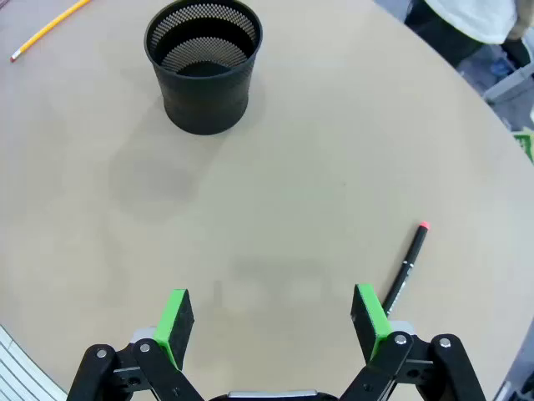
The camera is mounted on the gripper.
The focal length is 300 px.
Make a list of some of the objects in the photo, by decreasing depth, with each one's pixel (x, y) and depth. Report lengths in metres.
- black marker: [407, 265], 0.276 m
- black mesh pencil cup: [202, 53], 0.258 m
- yellow pencil: [37, 36], 0.254 m

